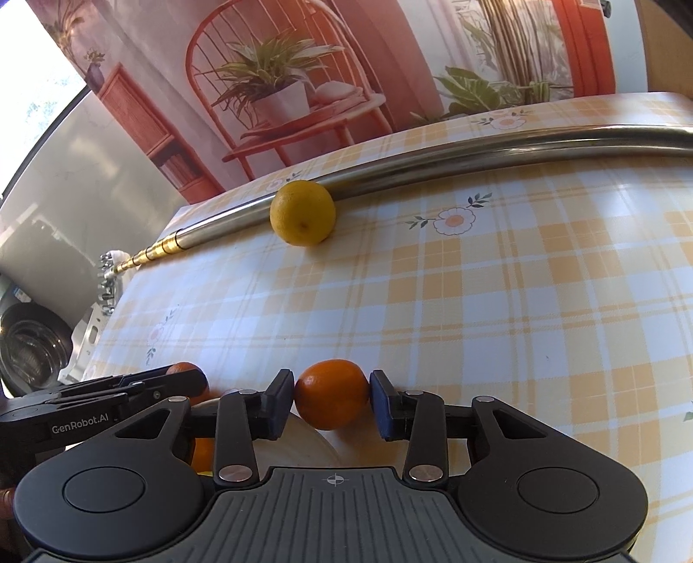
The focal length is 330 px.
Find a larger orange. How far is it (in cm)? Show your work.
Pixel: (330, 393)
Endpoints: (298, 410), (364, 377)
Apparent span = √((364 - 298)² + (410 - 377)²) = 74 px
Physical span ≈ 3.2 cm
Distance = focal length × physical span / apparent span = 330 × 3.2 / 74 = 14.3 cm
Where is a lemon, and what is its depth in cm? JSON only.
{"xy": [302, 210], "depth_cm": 24.2}
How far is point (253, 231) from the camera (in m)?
0.347
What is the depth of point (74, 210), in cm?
95.8
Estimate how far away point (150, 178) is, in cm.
105.6
